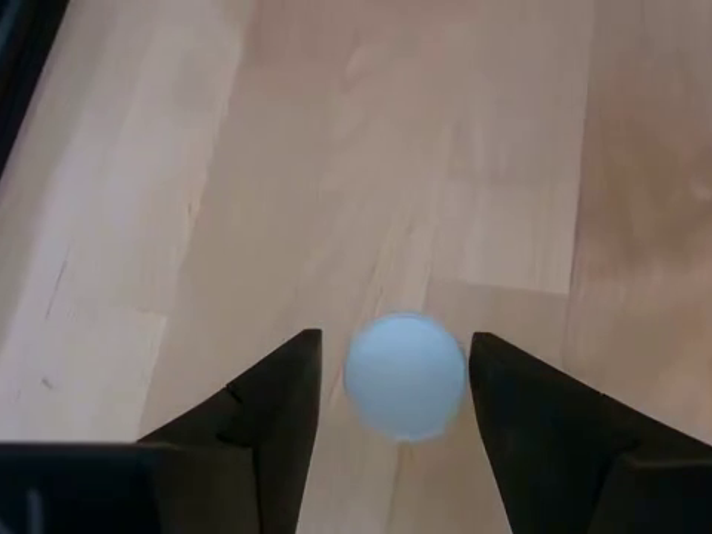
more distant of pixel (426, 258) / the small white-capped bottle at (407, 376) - pixel (426, 258)
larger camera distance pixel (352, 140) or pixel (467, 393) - pixel (352, 140)
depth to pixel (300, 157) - 19 centimeters
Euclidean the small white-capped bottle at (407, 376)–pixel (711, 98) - 16 centimeters
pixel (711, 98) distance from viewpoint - 17 centimeters
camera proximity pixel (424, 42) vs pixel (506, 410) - pixel (506, 410)
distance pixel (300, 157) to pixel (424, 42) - 7 centimeters
